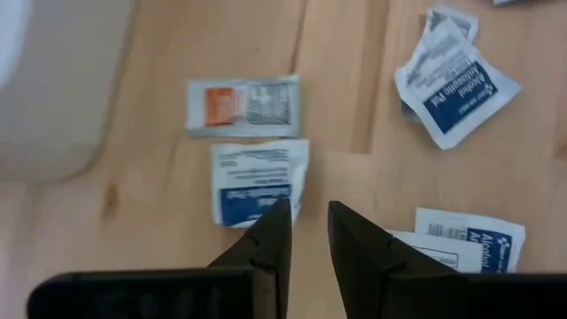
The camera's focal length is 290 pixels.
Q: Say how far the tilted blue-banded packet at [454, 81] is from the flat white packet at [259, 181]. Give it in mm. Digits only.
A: 112
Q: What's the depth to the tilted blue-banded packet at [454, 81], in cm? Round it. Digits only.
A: 14
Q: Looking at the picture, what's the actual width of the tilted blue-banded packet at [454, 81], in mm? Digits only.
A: 50
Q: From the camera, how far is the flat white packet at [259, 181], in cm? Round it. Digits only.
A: 15
